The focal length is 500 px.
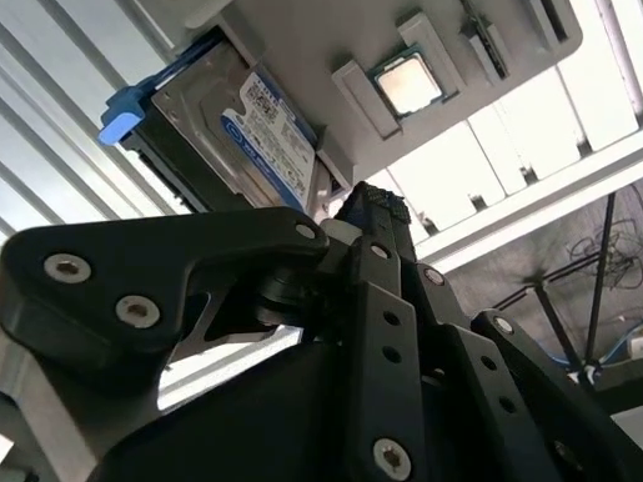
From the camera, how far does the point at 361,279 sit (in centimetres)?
10.5

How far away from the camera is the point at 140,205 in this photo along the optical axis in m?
0.38

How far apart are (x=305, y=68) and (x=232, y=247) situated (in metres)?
0.24

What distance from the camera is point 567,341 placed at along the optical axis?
1.19 metres

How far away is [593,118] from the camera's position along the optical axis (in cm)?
32.1

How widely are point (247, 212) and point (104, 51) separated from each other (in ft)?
0.88

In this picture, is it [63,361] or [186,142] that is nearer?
[63,361]

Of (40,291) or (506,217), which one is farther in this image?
(506,217)

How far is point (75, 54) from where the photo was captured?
0.32 metres

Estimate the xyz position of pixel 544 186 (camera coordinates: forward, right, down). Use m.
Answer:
(0.348, 0.160, -0.039)

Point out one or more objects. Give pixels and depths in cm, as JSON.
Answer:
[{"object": "disk", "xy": [259, 134], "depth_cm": 24.1}]

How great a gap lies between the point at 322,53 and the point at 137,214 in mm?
189

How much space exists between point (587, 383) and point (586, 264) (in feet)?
1.01

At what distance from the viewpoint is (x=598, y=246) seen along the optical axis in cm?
131.9

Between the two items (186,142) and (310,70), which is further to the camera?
(310,70)

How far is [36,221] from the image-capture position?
393 mm

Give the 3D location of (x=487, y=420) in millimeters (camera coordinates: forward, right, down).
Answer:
(77, 26, 28)

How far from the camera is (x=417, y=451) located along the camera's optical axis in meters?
0.07
